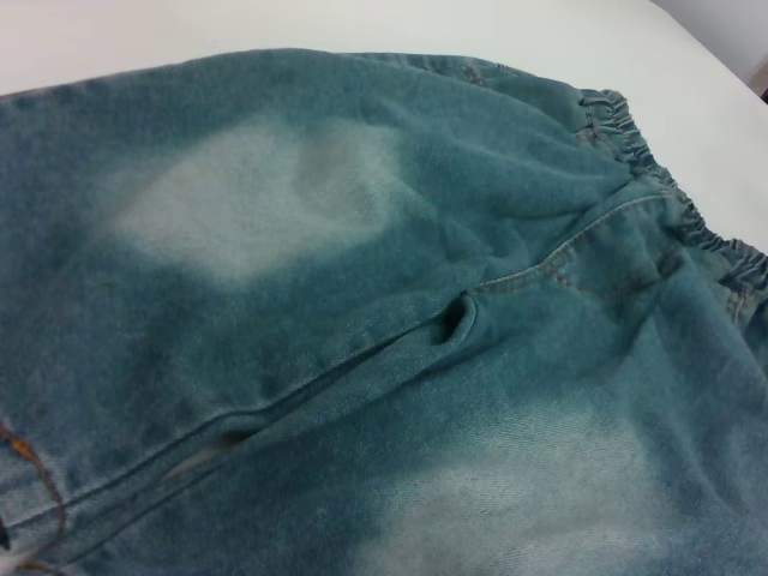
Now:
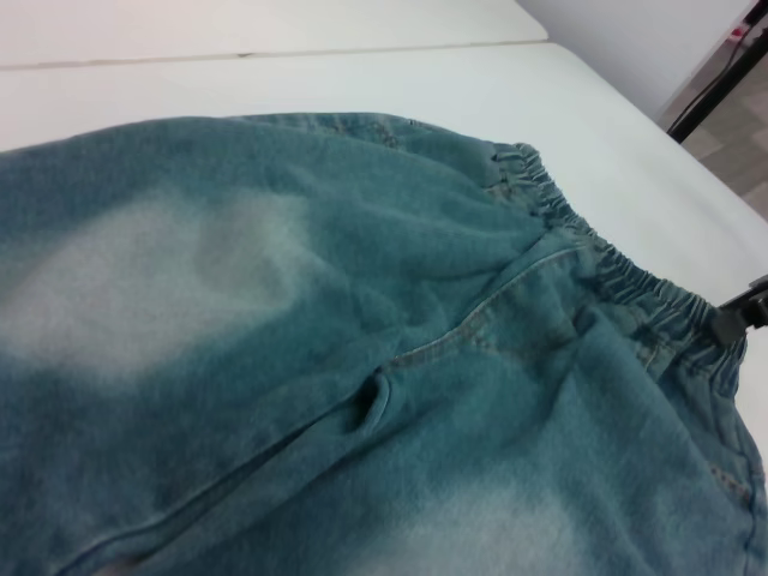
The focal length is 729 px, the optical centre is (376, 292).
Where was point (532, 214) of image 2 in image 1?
[617, 160]
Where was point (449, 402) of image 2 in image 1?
[530, 330]
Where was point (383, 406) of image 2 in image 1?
[470, 323]
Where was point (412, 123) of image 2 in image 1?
[499, 66]
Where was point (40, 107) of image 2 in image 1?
[155, 34]
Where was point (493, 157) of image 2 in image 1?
[580, 102]
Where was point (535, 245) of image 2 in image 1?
[621, 190]
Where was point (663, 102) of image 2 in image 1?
[753, 65]
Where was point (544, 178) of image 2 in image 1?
[630, 126]
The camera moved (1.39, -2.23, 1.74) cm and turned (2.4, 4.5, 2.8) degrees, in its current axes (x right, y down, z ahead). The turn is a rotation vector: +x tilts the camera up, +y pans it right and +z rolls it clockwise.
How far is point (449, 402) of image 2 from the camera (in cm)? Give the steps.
Match in image 1: (530, 330)
Lens distortion: small
With the camera's turn undone = (530, 330) rotated by (-2.4, -4.5, -2.8) degrees = (474, 354)
Disparity in y = 354 - 402 = -48 px
Pixels from centre = 354 - 292 = 62 px
Depth = (focal length * move down - pixels from centre * move ahead) / disparity = (729 * (-2.23) - 62 * 1.74) / (-48) = (-1625.67 - 107.88) / (-48) = -1733.55 / (-48) = 36.1 cm
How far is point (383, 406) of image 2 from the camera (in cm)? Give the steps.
Match in image 1: (470, 323)
Lens distortion: small
With the camera's turn undone = (470, 323) rotated by (-2.4, -4.5, -2.8) degrees = (415, 350)
Disparity in y = 350 - 406 = -56 px
Pixels from centre = 350 - 292 = 58 px
Depth = (focal length * move down - pixels from centre * move ahead) / disparity = (729 * (-2.23) - 58 * 1.74) / (-56) = (-1625.67 - 100.92) / (-56) = -1726.59 / (-56) = 30.8 cm
